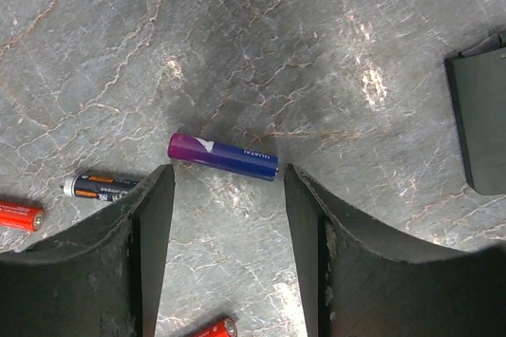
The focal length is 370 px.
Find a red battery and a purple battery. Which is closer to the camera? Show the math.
Red battery: pixel (219, 334), depth ≈ 17.5 cm
Purple battery: pixel (185, 148), depth ≈ 14.1 cm
Compare the depths: 14.1 < 17.5
Closer to the camera: purple battery
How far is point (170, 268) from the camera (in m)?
0.176
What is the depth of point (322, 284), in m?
0.091
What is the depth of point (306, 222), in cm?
10.8
